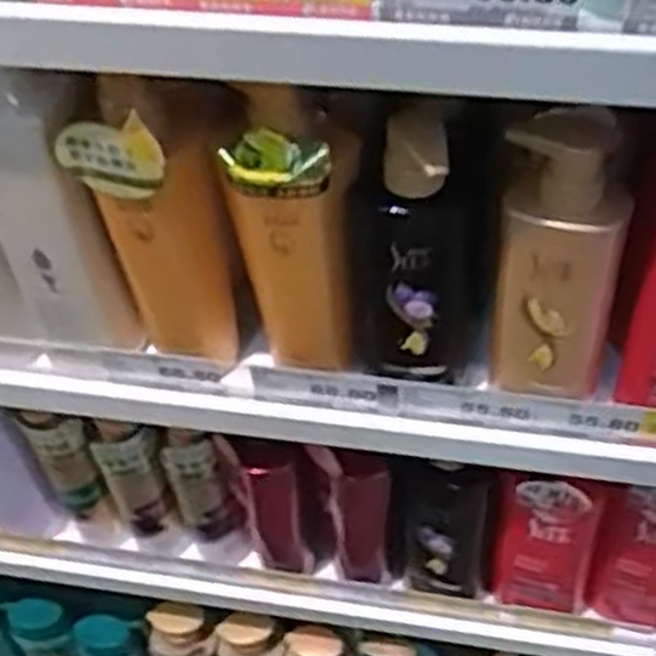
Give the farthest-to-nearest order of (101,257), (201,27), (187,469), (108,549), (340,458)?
(108,549) > (187,469) > (340,458) > (101,257) > (201,27)

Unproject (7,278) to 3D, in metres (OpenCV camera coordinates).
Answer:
(-0.218, -0.033, 0.661)

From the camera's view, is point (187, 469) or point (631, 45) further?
point (187, 469)

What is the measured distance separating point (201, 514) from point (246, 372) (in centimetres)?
24.7

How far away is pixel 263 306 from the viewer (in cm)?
66.3

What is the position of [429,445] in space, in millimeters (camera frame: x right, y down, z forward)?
(71, 83, 661)

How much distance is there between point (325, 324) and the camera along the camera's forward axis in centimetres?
66.7

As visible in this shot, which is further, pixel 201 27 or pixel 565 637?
pixel 565 637

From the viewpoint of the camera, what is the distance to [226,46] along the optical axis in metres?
0.464

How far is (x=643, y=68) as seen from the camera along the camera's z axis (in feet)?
1.384

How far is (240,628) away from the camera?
0.997m

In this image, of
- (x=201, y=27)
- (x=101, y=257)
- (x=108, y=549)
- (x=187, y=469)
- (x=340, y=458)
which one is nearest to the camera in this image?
(x=201, y=27)

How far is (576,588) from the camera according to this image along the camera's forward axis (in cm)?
80.9

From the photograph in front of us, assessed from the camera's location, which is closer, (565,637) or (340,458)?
(340,458)

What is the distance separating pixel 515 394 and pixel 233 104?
259mm

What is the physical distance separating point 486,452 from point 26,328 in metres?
0.341

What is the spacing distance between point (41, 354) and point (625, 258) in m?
0.424

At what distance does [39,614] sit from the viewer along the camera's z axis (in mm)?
1040

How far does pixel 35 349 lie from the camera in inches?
28.02

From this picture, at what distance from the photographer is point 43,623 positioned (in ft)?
3.445

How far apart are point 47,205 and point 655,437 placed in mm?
423

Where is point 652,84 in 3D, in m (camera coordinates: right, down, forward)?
(0.145, -0.109, 0.425)

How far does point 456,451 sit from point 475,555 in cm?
18.7
